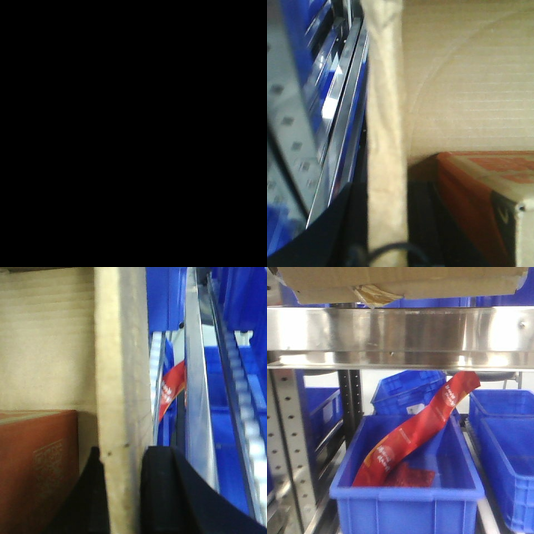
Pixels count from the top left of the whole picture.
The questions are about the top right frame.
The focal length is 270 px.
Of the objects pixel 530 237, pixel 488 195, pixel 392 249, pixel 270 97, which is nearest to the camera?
pixel 392 249

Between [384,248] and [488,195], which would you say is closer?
[384,248]

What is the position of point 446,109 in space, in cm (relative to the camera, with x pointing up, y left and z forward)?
(2.2, -4.1, 24.9)

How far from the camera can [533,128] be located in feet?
0.839

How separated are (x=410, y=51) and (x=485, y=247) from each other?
0.161 meters

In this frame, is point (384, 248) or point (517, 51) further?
point (517, 51)

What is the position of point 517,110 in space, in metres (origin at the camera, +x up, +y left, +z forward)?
(0.021, -0.104, 0.254)

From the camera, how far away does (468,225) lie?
0.523 ft

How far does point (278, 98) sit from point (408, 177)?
158 mm

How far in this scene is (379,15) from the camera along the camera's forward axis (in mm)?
71

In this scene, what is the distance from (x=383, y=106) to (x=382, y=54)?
0.014 meters

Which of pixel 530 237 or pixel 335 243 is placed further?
pixel 530 237

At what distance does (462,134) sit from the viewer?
0.828 ft

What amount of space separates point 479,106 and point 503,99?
0.022m

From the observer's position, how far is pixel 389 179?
7.4cm

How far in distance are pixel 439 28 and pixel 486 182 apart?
5.79 inches

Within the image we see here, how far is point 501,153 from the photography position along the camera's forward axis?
24.0cm

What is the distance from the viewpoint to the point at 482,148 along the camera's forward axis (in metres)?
0.254

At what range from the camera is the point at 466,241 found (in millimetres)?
76

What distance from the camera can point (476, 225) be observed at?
150 mm

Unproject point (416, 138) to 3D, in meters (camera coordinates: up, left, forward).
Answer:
(-0.005, -0.015, 0.250)

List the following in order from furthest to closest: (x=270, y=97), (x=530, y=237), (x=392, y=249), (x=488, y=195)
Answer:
(x=270, y=97)
(x=530, y=237)
(x=488, y=195)
(x=392, y=249)

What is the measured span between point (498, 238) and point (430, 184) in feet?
0.169
